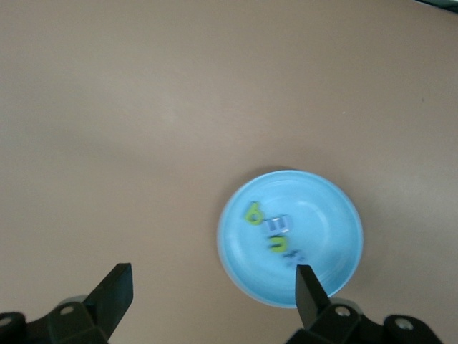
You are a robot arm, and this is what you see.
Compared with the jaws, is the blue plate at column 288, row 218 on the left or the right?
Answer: Right for the blue plate.
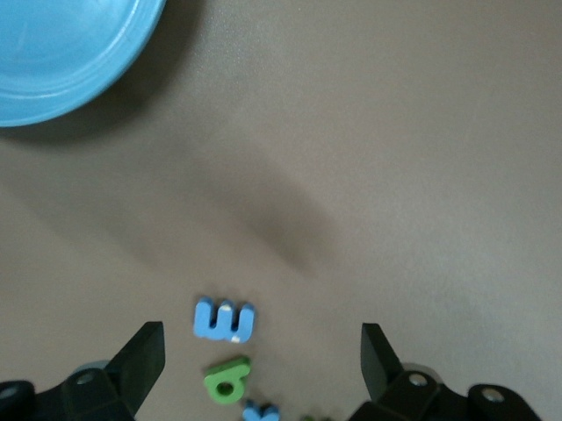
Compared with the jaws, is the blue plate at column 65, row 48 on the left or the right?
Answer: Left for the blue plate.
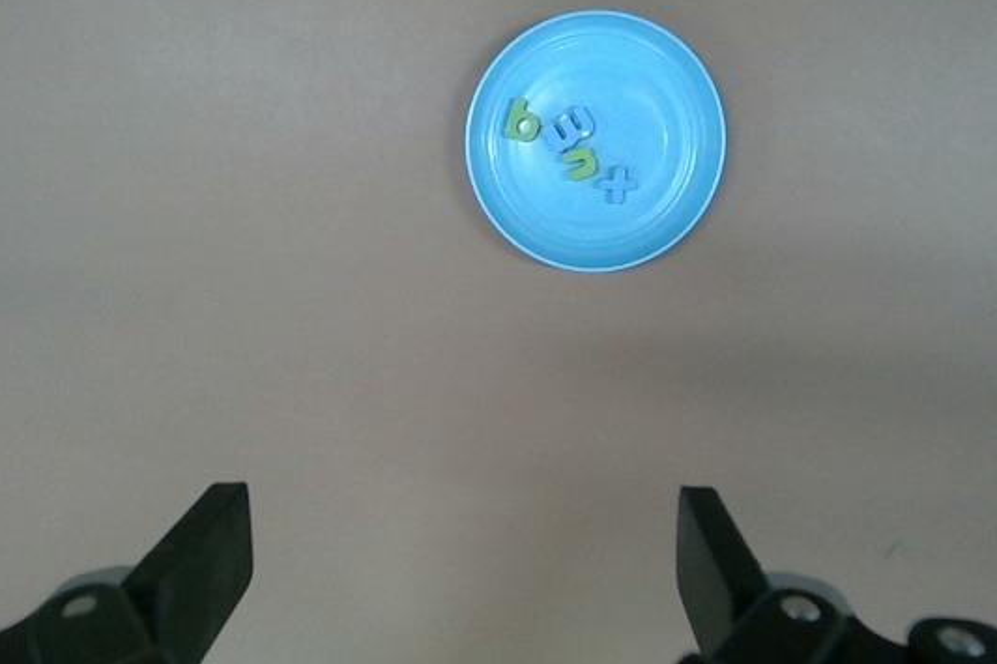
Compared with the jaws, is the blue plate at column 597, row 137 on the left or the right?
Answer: Right for the blue plate.
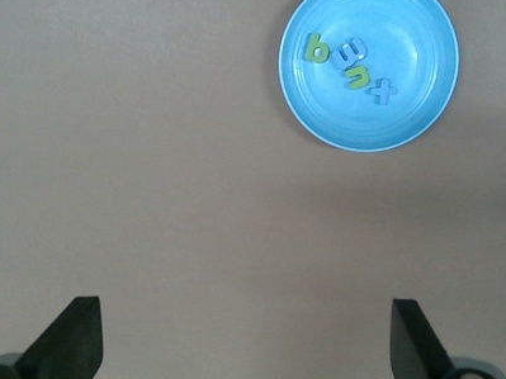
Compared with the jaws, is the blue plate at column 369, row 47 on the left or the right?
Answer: Right for the blue plate.
